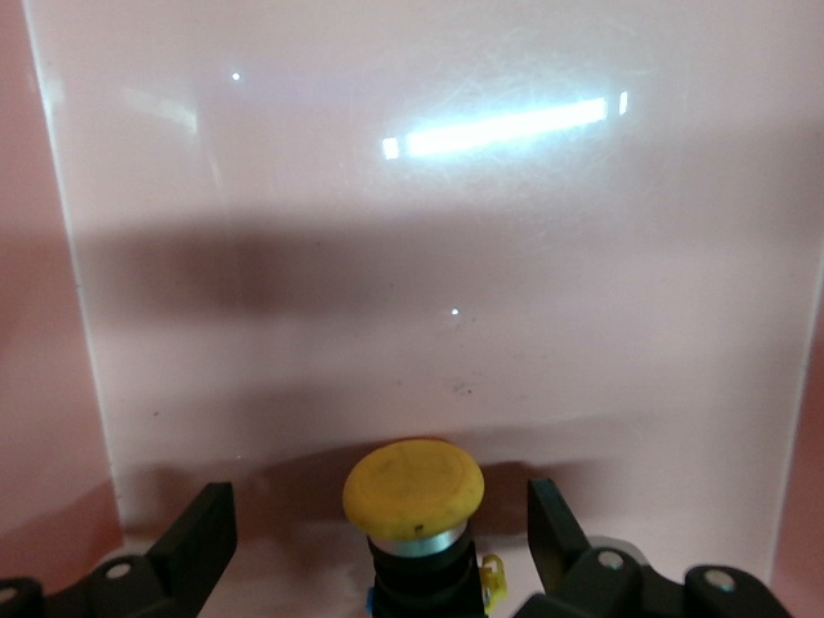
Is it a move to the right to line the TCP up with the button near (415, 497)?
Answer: Yep.
